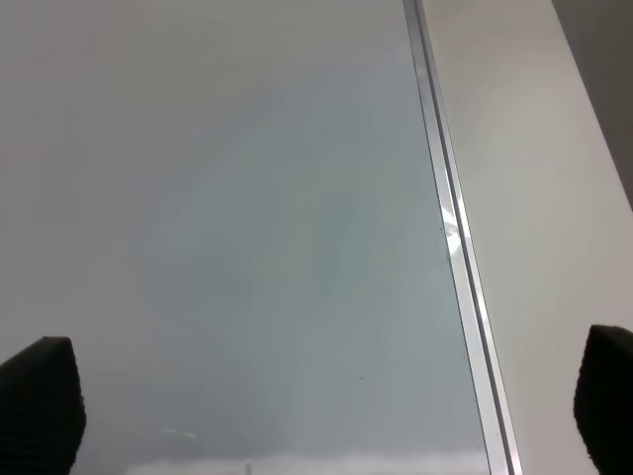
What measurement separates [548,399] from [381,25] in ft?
1.172

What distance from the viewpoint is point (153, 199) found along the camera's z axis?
16.73 inches

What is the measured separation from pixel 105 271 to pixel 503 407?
0.265 meters

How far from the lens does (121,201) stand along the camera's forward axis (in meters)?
0.423

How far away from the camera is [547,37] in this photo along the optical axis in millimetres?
552

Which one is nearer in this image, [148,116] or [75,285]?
[75,285]

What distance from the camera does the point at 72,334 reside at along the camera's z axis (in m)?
0.363

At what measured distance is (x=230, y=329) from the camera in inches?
14.50

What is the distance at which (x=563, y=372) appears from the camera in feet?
1.213

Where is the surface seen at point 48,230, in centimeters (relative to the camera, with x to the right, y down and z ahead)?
(-18.0, -0.8, 40.8)

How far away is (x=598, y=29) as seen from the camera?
28.33 inches

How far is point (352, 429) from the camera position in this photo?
1.115ft

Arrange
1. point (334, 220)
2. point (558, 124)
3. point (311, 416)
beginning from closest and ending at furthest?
point (311, 416) → point (334, 220) → point (558, 124)

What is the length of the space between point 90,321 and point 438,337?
215mm

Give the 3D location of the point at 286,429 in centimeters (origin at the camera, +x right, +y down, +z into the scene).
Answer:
(-1.6, 10.6, 33.8)

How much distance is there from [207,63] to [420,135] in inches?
7.67

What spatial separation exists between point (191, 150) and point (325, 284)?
15.4cm

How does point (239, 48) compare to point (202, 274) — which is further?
point (239, 48)

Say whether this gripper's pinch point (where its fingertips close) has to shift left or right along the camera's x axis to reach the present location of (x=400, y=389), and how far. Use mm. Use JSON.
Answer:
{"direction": "right", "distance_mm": 46}

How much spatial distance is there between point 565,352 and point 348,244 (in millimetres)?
152

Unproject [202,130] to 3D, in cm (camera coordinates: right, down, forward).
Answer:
(-8.8, -8.7, 46.6)

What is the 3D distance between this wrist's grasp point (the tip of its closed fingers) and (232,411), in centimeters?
23.7

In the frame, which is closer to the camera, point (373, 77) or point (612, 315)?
point (612, 315)

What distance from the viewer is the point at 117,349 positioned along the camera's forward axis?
14.12 inches

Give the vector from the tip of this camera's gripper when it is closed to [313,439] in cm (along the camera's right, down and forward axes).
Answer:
(-0.5, 8.1, 21.6)

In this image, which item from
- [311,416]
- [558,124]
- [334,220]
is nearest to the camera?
[311,416]

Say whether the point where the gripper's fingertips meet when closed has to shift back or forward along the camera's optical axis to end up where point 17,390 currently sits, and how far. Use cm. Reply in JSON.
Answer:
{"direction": "back", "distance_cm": 2.6}
